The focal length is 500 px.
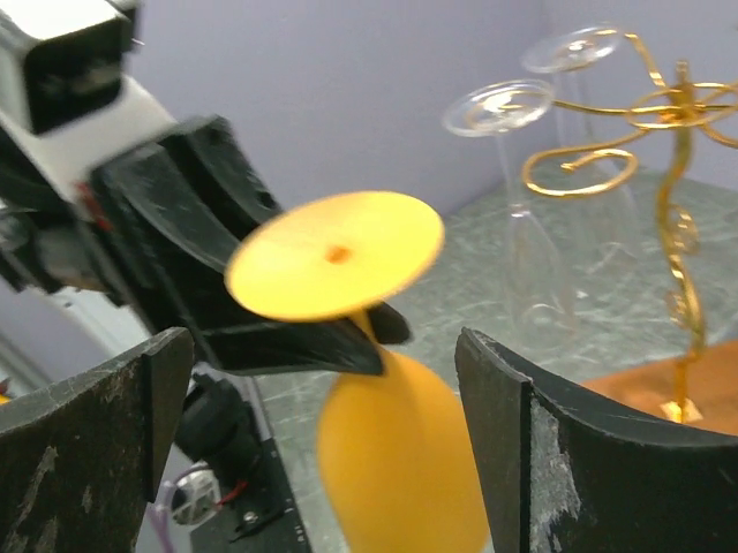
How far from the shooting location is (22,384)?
29.24 inches

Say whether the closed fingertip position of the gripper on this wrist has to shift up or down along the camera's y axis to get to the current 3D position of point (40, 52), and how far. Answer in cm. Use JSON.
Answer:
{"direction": "up", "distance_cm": 8.8}

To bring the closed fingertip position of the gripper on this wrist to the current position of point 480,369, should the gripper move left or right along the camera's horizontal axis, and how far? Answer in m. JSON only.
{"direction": "right", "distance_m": 0.040}

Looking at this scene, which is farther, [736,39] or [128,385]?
[736,39]

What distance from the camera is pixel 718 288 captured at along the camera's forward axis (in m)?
0.58

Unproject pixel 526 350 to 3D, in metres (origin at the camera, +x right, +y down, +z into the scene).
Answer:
(0.189, 0.090, 0.613)

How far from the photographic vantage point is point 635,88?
30.24 inches

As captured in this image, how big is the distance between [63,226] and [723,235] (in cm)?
71.7

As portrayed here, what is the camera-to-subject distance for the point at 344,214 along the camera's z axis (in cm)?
19.0

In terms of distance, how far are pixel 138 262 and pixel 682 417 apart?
1.578 feet

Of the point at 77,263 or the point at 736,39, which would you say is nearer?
the point at 77,263

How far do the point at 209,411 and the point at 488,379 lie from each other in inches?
19.03

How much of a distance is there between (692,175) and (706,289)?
0.25m

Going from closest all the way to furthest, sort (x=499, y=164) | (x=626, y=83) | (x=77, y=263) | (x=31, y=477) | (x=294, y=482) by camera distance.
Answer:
1. (x=31, y=477)
2. (x=77, y=263)
3. (x=294, y=482)
4. (x=626, y=83)
5. (x=499, y=164)

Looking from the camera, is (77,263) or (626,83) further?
(626,83)

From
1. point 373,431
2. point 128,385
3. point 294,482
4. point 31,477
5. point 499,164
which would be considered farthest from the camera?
point 499,164

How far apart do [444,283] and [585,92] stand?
1.400 ft

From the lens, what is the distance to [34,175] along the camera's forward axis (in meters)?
0.22

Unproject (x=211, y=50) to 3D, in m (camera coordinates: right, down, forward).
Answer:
(-0.218, -0.312, 0.674)

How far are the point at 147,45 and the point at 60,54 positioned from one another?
573mm

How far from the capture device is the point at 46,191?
0.733ft

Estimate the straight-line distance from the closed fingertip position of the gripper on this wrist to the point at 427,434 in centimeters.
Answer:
7.4

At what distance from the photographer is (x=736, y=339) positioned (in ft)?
1.73

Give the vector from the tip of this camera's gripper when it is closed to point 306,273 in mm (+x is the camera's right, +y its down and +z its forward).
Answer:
(-7, -19, 15)

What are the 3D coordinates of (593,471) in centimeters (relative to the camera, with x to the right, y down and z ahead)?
(3.0, 2.6, 6.9)

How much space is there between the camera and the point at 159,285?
0.20m

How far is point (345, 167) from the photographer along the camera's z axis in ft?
2.71
